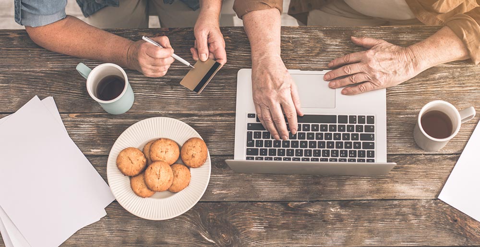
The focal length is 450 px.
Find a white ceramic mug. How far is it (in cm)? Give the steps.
Pixel: (453, 117)
Edges: (416, 142), (471, 106)
Size in the image = sqrt((471 - 416)^2 + (142 - 106)^2) = 66 px
Real size: about 13.2 cm
Depth = focal length * real size / size in the image = 450 * 13.2 / 66 = 90.0 cm
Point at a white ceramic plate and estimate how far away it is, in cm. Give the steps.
Pixel: (164, 198)
Edges: (148, 119), (164, 219)
Size in the image = sqrt((164 - 148)^2 + (219 - 119)^2) = 101 px
Real size: about 20.6 cm
Depth = focal length * real size / size in the image = 450 * 20.6 / 101 = 91.8 cm
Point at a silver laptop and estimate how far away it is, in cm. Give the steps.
Pixel: (317, 135)
Edges: (236, 132), (386, 132)
Size in the image = 386 - 236 = 150 px
Real size: about 31.6 cm
Depth = focal length * real size / size in the image = 450 * 31.6 / 150 = 94.8 cm
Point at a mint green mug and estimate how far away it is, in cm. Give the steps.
Pixel: (96, 79)
Edges: (81, 62), (129, 109)
Size in the image = sqrt((129 - 81)^2 + (109 - 62)^2) = 67 px
Real size: about 13.8 cm
Depth = focal length * real size / size in the image = 450 * 13.8 / 67 = 92.7 cm
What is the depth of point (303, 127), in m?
0.96
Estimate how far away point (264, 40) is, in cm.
99.8
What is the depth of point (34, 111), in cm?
99.4
